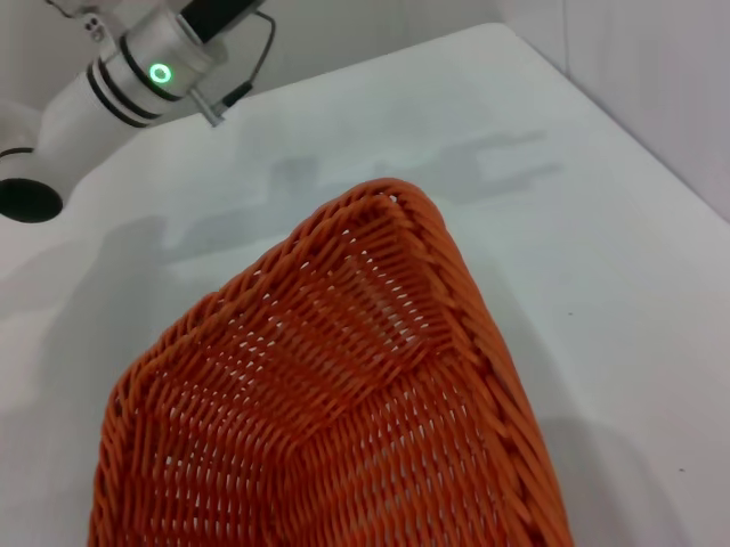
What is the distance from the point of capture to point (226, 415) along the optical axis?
15.02 inches

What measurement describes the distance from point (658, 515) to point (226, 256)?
366mm

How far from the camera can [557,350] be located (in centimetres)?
40.8

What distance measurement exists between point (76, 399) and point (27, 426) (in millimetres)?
34

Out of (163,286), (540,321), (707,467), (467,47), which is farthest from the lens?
(467,47)

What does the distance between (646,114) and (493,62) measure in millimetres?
227

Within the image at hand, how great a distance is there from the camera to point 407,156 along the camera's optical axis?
608 millimetres

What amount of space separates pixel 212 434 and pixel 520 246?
0.800 feet

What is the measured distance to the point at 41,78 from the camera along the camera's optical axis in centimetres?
76.7

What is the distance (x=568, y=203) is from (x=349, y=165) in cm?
20.3

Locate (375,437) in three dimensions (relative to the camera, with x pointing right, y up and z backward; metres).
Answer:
(0.002, -0.090, -0.382)

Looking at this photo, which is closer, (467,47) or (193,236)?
(193,236)

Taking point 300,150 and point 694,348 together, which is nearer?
point 694,348

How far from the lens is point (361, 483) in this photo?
1.199ft

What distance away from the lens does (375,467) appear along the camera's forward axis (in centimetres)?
36.7

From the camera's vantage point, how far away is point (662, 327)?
0.403m

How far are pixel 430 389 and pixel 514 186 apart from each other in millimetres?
216

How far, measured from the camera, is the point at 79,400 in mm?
473

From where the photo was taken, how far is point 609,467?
0.346 metres

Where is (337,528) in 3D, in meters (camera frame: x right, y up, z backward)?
(-0.018, -0.129, -0.353)

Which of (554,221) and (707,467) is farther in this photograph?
(554,221)

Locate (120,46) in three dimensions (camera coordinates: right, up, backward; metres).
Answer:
(-0.165, 0.149, -0.455)

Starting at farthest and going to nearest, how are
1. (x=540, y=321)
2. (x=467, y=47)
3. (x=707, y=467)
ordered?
(x=467, y=47) > (x=540, y=321) > (x=707, y=467)
